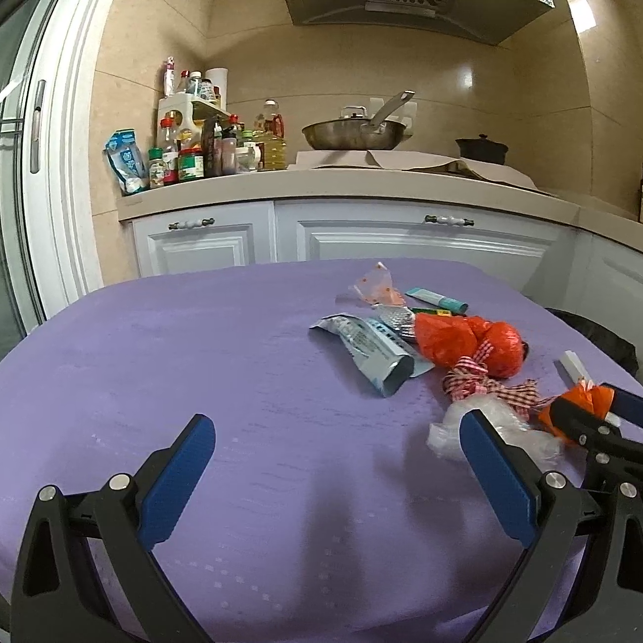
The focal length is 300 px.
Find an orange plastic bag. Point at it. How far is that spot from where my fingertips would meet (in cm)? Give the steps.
Where the fingertips would meet: pixel (336, 411), depth ≈ 13.1 cm
Orange plastic bag: pixel (446, 340), depth ≈ 22.2 cm
Forward = object depth − fingertip depth = 22.2 − 13.1 = 9.1 cm
Right of the fingertips ≈ 8.4 cm
Down from the fingertips ≈ -2.9 cm
Distance = √(forward² + right² + down²) = √(9.1² + 8.4² + (-2.9)²) = 12.7 cm
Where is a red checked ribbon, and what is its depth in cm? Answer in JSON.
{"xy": [465, 380], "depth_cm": 19.5}
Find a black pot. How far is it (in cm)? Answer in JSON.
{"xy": [484, 150], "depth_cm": 74.8}
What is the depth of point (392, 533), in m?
0.12
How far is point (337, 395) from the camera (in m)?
0.21
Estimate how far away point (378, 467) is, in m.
0.16
